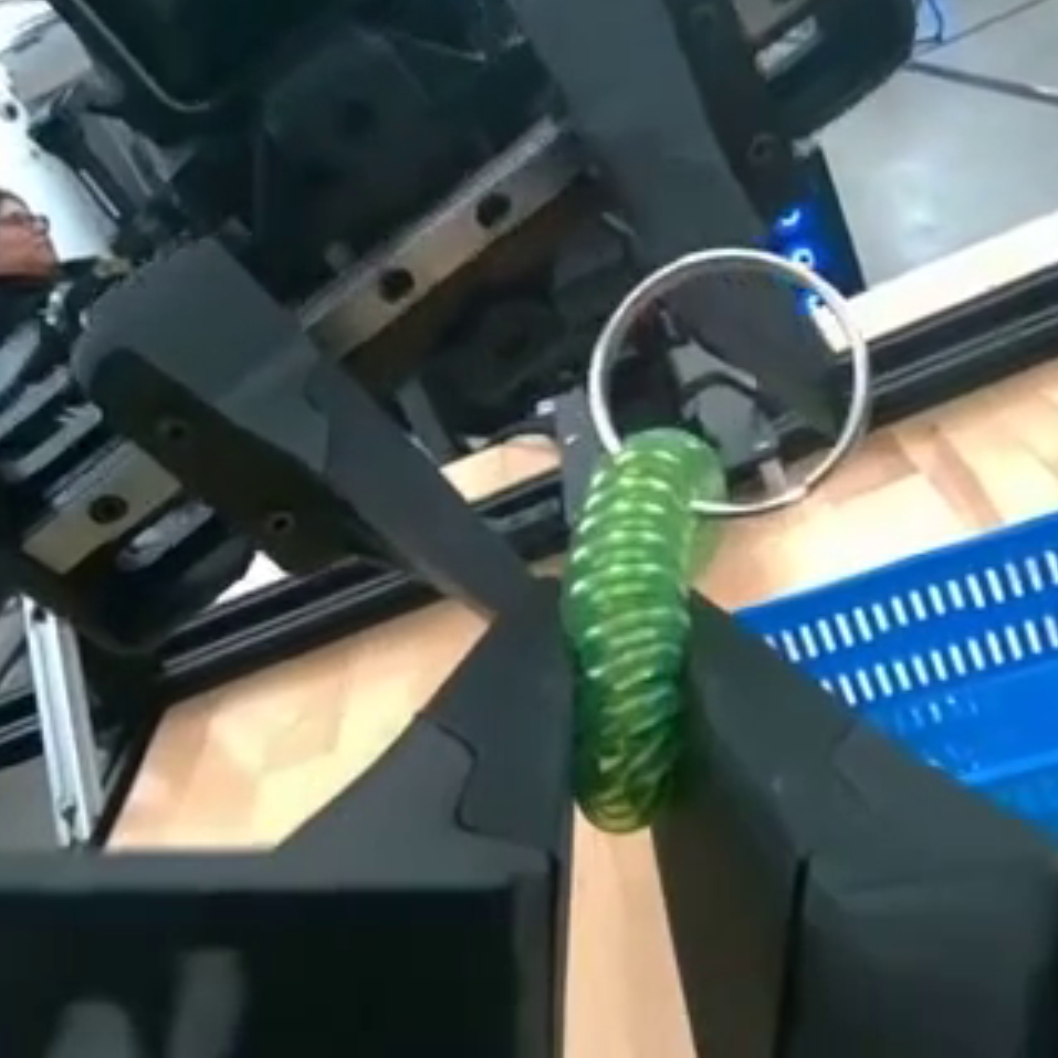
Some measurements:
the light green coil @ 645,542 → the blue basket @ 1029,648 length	37.4 cm
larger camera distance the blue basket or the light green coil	the blue basket
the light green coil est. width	1.1 cm
